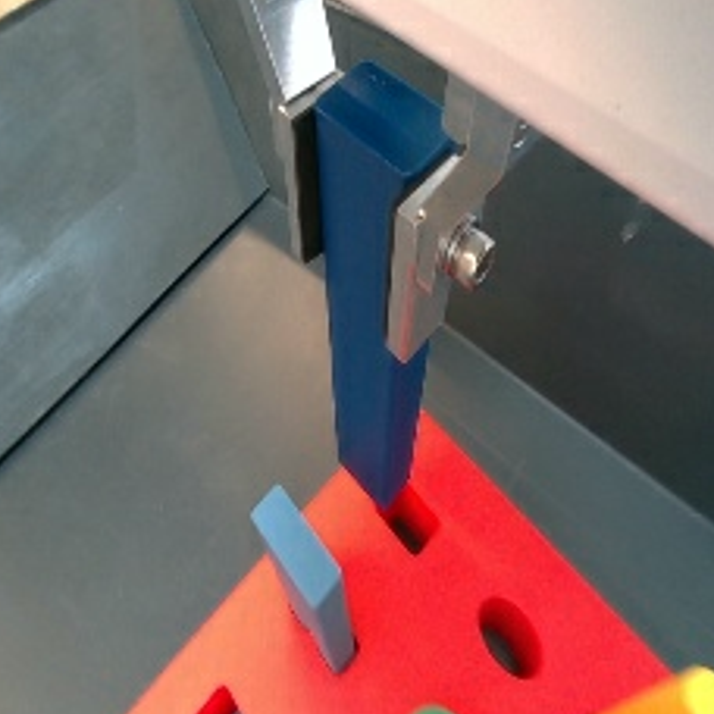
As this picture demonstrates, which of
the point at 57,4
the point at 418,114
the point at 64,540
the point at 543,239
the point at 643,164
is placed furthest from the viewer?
the point at 57,4

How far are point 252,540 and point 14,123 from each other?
325 millimetres

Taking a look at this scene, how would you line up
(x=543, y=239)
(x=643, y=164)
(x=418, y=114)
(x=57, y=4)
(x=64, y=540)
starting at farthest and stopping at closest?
(x=57, y=4) → (x=64, y=540) → (x=543, y=239) → (x=418, y=114) → (x=643, y=164)

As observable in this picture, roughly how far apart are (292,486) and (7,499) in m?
0.22

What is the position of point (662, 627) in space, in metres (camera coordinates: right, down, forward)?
(0.194, 0.129, 0.310)

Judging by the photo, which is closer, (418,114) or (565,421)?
(418,114)

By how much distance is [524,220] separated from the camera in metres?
0.32

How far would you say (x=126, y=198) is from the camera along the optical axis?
1.434 ft

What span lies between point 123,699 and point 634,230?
381mm

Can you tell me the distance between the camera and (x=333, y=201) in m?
0.14

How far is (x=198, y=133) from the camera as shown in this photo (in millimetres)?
472

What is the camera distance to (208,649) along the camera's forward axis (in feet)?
0.88

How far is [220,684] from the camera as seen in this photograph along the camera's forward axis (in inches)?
10.21

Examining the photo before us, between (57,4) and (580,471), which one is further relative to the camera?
(57,4)

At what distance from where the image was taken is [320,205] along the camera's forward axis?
5.91 inches

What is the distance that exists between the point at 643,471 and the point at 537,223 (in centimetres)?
16.1

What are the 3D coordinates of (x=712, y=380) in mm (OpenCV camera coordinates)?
(213, 11, 297)

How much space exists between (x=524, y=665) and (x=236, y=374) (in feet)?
0.88

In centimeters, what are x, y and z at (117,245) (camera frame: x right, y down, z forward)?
(-21.5, -7.5, 43.1)

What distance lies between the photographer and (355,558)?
287 mm

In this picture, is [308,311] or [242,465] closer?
[242,465]

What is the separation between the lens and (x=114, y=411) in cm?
39.9
